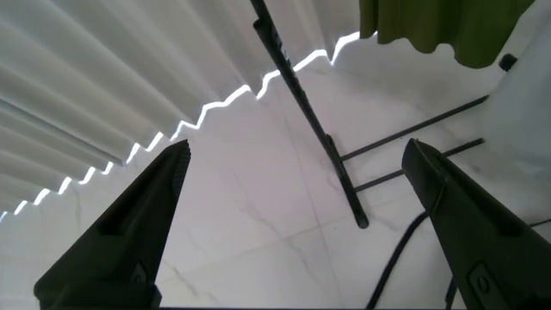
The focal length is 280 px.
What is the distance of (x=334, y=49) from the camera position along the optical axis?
139.0cm

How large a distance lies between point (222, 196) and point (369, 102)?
0.770m

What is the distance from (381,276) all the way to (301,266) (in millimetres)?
272

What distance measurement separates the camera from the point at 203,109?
155.8 cm

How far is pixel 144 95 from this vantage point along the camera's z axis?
1357mm

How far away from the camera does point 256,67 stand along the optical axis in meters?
1.419

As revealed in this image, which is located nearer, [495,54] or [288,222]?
[495,54]

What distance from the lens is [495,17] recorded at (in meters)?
0.552

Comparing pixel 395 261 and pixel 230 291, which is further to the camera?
pixel 230 291

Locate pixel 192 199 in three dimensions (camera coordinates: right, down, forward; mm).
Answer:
(-392, 213, 1326)

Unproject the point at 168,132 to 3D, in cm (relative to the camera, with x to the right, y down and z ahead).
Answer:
(-59.9, -12.3, 156.6)

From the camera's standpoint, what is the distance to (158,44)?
1.194m

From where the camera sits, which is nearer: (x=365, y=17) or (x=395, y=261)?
(x=365, y=17)

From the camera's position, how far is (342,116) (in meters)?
1.229

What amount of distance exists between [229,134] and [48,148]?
955mm

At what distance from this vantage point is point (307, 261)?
1002mm

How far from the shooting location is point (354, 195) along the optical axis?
102.9cm

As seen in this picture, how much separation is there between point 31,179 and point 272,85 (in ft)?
4.956

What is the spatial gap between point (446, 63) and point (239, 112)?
0.963 meters

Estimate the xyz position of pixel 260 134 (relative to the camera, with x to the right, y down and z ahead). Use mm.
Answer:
(-73, -97, 1357)

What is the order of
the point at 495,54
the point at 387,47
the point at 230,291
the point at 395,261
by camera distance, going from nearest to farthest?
the point at 495,54, the point at 395,261, the point at 230,291, the point at 387,47

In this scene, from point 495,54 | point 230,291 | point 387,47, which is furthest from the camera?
point 387,47

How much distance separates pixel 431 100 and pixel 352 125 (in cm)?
31.6
